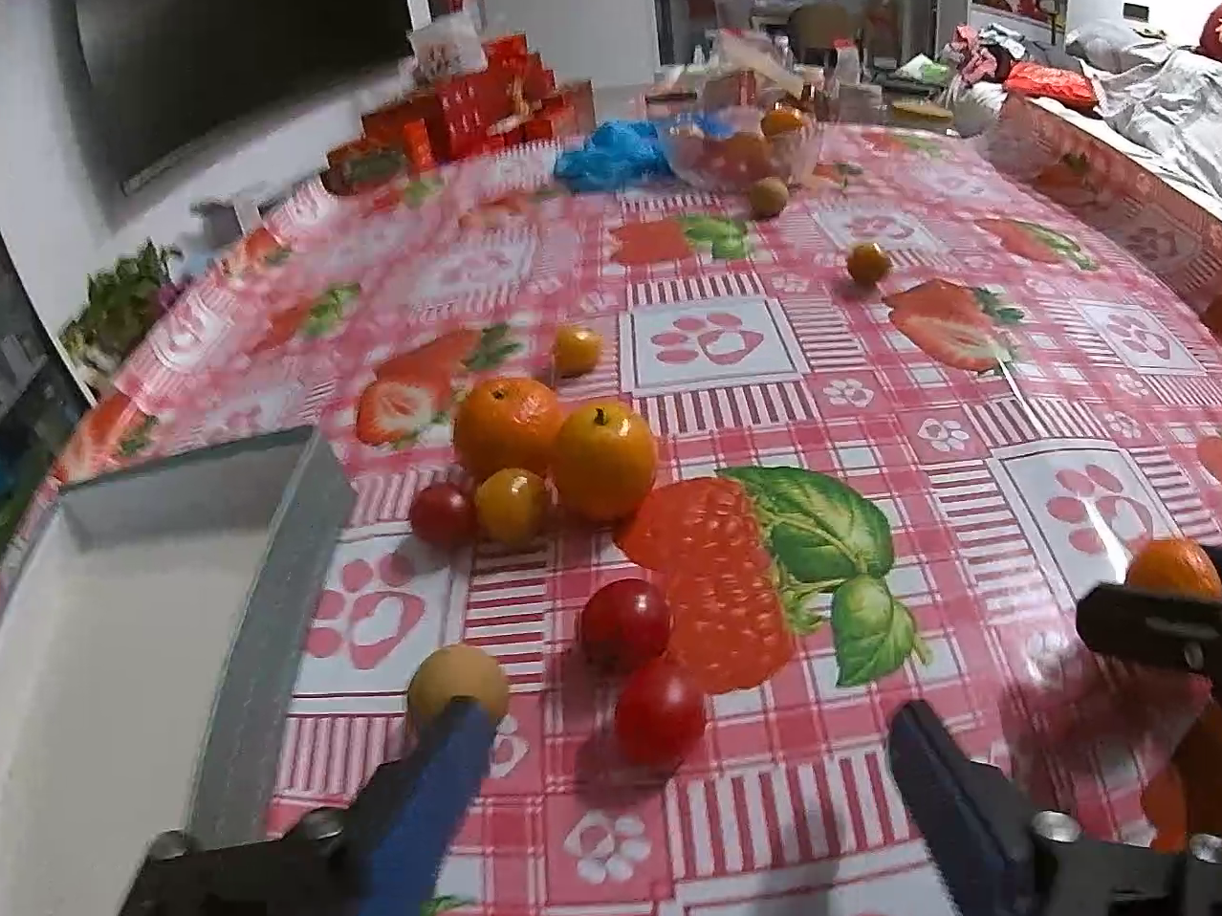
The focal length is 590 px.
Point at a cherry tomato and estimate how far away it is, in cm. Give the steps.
Position in the image: (623, 622)
Endpoints: (581, 646), (666, 603)
Apparent span = √((666 − 581)² + (646 − 603)²) = 95 px
True span ≈ 2.4 cm
Distance from the camera = focal length × true span / apparent span = 590 × 2.4 / 95 = 14.9 cm
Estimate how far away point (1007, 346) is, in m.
0.239
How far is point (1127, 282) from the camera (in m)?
0.295
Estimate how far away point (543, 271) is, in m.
0.308
